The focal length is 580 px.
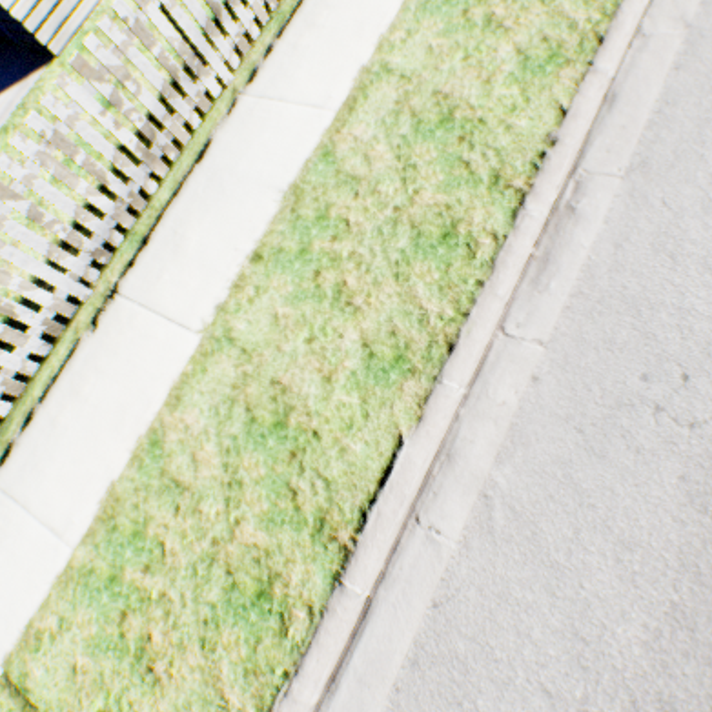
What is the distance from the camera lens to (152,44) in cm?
500

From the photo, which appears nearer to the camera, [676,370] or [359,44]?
[676,370]

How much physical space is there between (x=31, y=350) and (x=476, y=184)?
398 centimetres

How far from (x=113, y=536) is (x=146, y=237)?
2.54 meters

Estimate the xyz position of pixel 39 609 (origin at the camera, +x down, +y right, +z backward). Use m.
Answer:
(1.75, -2.20, -4.41)

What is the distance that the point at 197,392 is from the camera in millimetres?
4514

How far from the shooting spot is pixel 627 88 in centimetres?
408

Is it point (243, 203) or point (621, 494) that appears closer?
point (621, 494)

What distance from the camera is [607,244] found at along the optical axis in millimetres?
3746

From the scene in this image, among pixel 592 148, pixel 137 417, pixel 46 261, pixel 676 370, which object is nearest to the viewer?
pixel 676 370

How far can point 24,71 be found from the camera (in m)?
7.43

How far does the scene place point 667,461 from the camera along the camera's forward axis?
126 inches

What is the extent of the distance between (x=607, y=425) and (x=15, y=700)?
426 cm

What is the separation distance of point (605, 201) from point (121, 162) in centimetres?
407

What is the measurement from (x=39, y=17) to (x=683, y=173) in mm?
7277

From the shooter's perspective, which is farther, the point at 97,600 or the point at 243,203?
the point at 243,203

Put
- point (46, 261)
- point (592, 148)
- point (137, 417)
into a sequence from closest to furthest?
point (592, 148) < point (137, 417) < point (46, 261)

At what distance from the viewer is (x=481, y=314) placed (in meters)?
3.81

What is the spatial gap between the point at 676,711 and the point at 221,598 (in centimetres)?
262

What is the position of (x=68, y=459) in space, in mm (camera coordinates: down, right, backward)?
(782, -2214, -4788)

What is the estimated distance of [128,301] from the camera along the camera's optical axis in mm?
5146

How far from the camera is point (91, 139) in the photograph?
4.91m

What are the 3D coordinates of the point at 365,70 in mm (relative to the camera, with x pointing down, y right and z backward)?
(-2553, 95, -5018)
